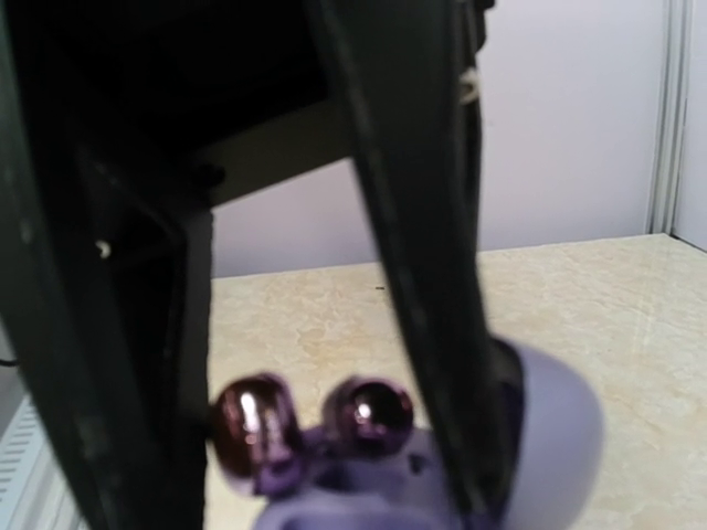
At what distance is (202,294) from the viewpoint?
10.6cm

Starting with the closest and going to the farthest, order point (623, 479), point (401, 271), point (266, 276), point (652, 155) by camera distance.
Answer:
point (401, 271), point (623, 479), point (266, 276), point (652, 155)

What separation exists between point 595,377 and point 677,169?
0.54 meters

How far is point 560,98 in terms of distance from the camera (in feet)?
2.51

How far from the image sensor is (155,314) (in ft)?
0.31

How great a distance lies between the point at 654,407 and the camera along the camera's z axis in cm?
40.3

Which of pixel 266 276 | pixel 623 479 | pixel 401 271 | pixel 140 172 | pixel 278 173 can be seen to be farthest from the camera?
pixel 266 276

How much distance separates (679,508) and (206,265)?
0.34 metres

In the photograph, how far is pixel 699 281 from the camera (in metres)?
0.63

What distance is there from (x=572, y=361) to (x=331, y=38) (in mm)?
481

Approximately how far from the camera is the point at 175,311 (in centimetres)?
9.5

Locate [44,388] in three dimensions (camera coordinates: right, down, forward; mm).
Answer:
(-34, 14, 58)

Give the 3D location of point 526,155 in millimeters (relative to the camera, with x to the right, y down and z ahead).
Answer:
(257, -158, 783)

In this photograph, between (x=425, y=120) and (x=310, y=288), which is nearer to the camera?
(x=425, y=120)

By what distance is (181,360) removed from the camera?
0.09 metres

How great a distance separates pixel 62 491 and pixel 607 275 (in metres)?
0.62

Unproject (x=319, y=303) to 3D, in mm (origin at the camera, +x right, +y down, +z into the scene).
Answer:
(-31, 42, 625)

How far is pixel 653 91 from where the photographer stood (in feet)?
2.60

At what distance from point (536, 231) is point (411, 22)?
0.82m

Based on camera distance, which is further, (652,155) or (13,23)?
(652,155)

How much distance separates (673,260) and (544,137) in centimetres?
25.0

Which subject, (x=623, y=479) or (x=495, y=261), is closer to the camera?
(x=623, y=479)

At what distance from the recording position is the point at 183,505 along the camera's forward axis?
0.07 meters
